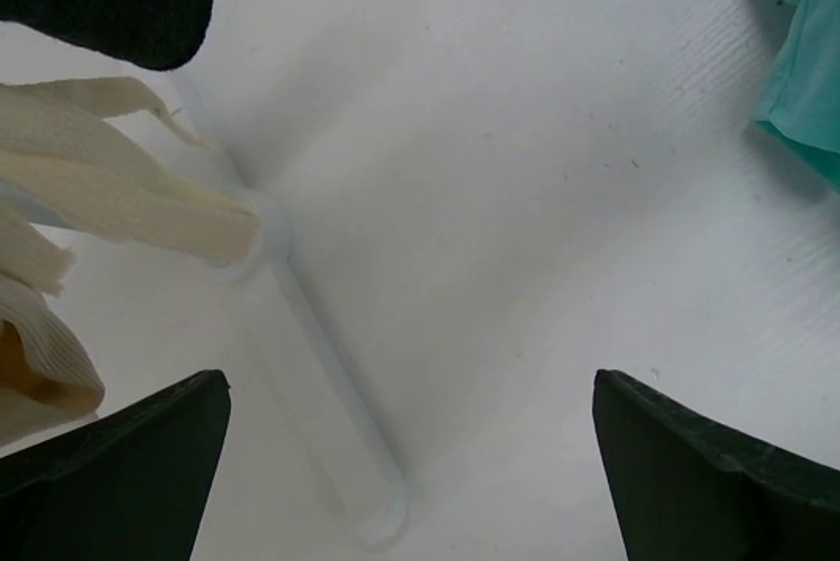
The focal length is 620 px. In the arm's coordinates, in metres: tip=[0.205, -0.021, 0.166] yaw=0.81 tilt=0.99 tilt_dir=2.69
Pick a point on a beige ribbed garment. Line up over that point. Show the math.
Beige ribbed garment: at (8, 374)
Where the gripper would land: (557, 358)
Gap right in the picture ≈ -0.061 m
Gap up in the picture ≈ 0.005 m (measured in the arm's xy plane; from this camera angle, the point appears below the landing spot)
Picture right, in the arm's axes = (cos(yaw), sin(yaw)) = (cos(0.81), sin(0.81)) = (0.689, 0.724)
Picture up, in the arm's axes = (-sin(yaw), cos(yaw)) = (-0.724, 0.689)
Move = gap right × picture right + gap up × picture up = -0.061 × (0.689, 0.724) + 0.005 × (-0.724, 0.689) = (-0.046, -0.041) m
Target = tip + move = (0.205, -0.021) + (-0.046, -0.041) = (0.159, -0.062) m
Length of the move = √((-0.046)² + (-0.041)²) = 0.062 m
Lined up before moving (within 0.02 m)? 0.062 ≥ 0.02, so no
